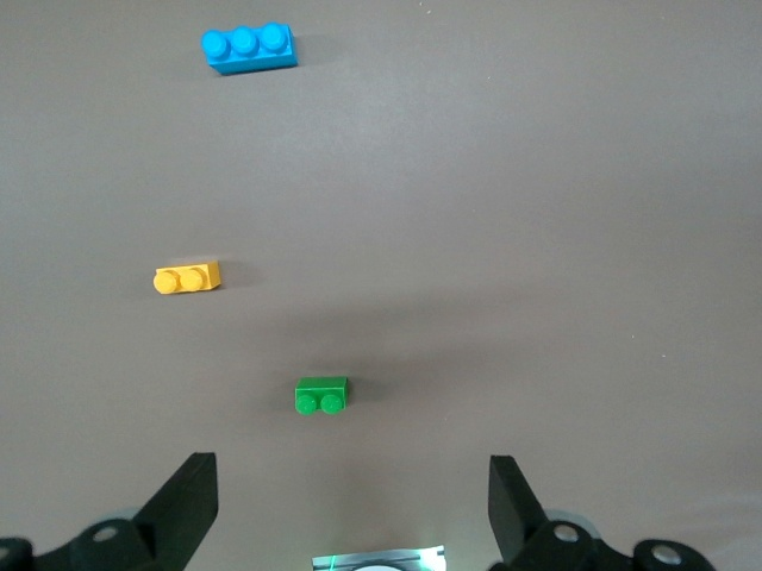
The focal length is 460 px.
[request] Of the two sideways gaps around the yellow block at (199, 276), is the gap to the left border the smaller one?
[reply] yes
[request] Calling sorted(objects, key=lambda o: o.y) on pixel coordinates with y pointing down, which is first, the yellow block at (199, 276) or the green two-stud brick at (324, 393)?
[reply] the yellow block
